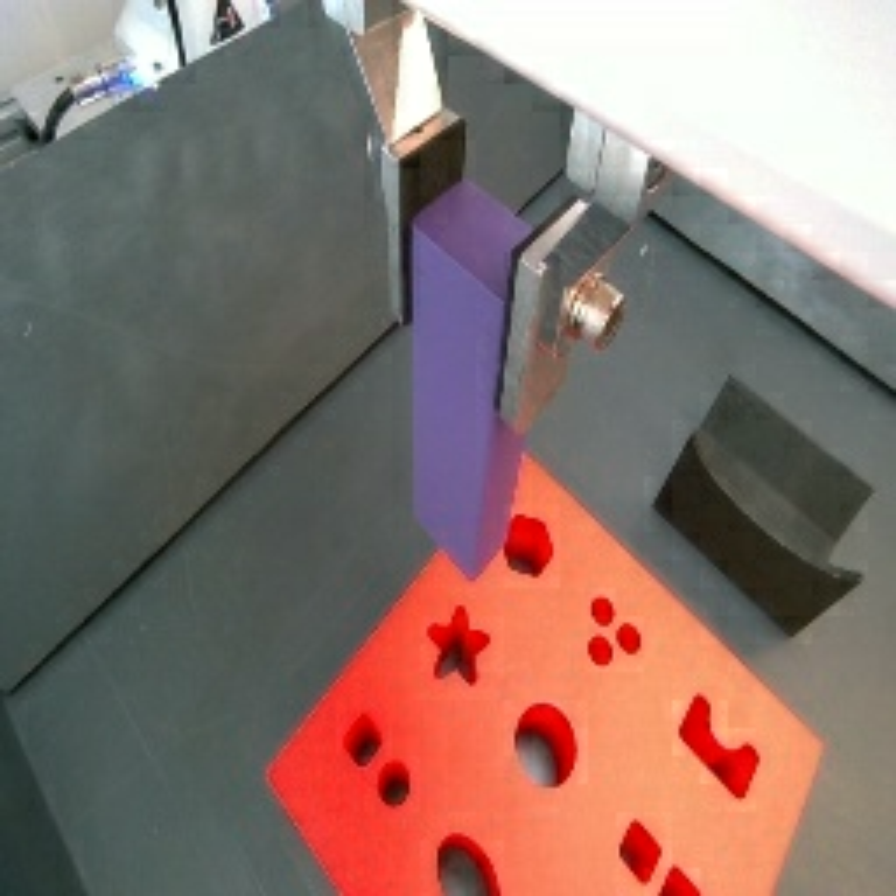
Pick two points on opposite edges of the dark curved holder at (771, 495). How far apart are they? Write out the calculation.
True size ≈ 11.5 cm
Edges: (715, 566), (824, 448)
Size in the image = √((824 - 715)² + (566 - 448)²) = 161 px
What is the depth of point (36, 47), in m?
0.66
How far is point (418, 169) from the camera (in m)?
0.14
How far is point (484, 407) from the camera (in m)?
0.15
